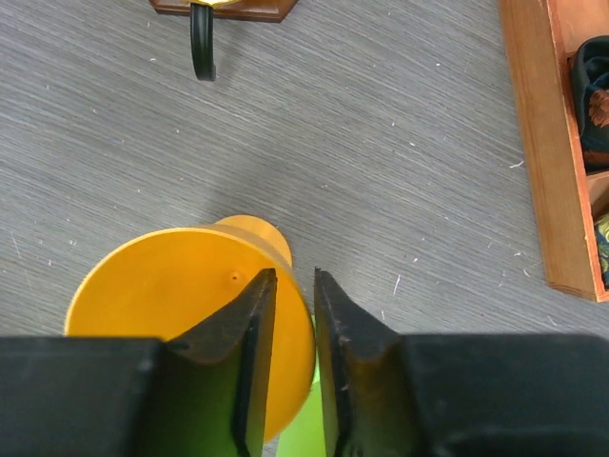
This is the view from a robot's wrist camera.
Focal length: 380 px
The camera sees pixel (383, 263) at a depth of 29.7 centimeters.
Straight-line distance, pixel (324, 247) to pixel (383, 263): 4.9 centimeters.
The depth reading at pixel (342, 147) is 28.7 centimeters.
